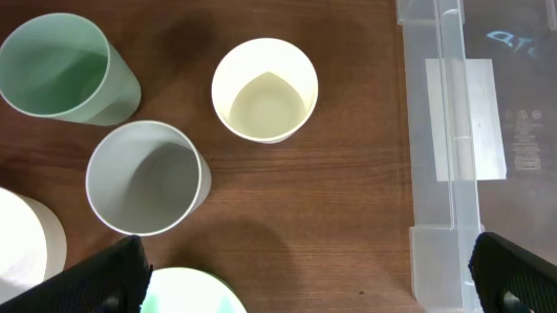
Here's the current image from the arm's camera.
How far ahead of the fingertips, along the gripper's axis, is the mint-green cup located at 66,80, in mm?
About 214 mm
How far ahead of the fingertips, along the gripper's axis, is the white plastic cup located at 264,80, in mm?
About 233 mm
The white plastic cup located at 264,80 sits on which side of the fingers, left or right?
Left
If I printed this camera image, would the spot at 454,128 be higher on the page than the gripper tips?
Yes
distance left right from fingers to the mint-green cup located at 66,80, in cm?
Left 21.6 cm
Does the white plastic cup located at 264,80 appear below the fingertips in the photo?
No
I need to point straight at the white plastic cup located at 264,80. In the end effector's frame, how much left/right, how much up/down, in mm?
Left 44 mm, then down 23 mm
